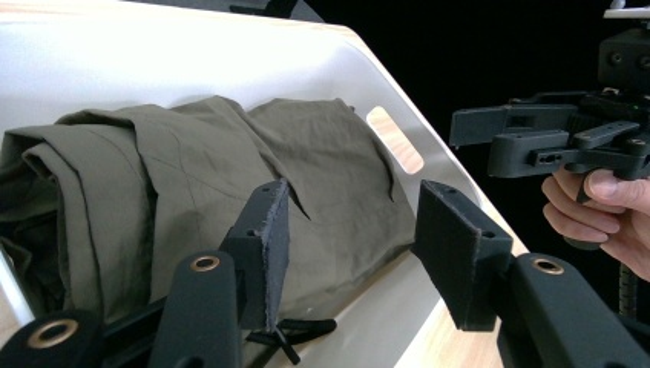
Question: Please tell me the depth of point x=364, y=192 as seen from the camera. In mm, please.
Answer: roughly 273 mm

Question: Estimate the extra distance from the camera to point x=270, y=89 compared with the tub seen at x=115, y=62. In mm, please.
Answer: roughly 107 mm

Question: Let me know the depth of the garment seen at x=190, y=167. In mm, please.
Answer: roughly 135 mm

